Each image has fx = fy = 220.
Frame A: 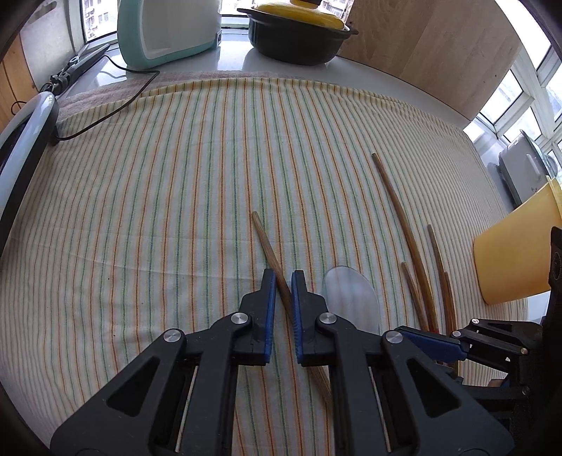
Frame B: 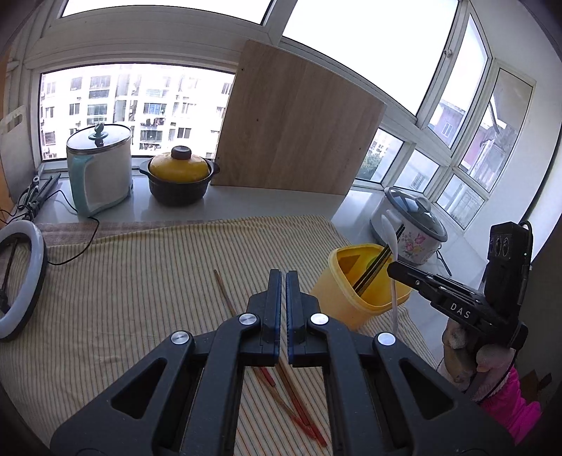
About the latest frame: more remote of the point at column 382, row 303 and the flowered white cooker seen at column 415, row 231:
the flowered white cooker seen at column 415, row 231
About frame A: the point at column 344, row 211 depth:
16 centimetres
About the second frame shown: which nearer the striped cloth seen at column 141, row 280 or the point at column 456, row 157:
the striped cloth seen at column 141, row 280
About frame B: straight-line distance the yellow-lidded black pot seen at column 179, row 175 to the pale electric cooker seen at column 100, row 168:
18 centimetres
